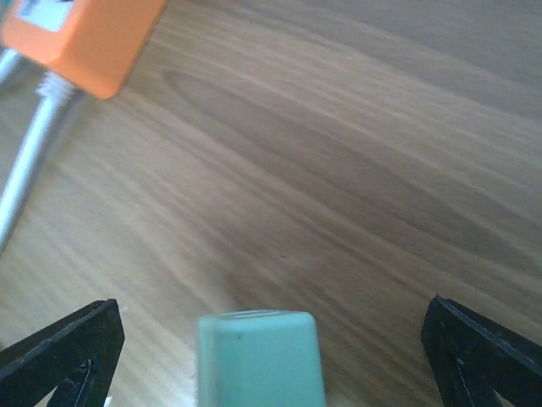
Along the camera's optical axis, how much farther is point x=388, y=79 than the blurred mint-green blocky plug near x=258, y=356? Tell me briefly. Around 41 millimeters deeper.
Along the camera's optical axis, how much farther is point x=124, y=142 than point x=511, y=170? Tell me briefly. Around 56 millimeters deeper.
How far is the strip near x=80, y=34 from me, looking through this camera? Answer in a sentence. Its depth is about 134 millimeters.
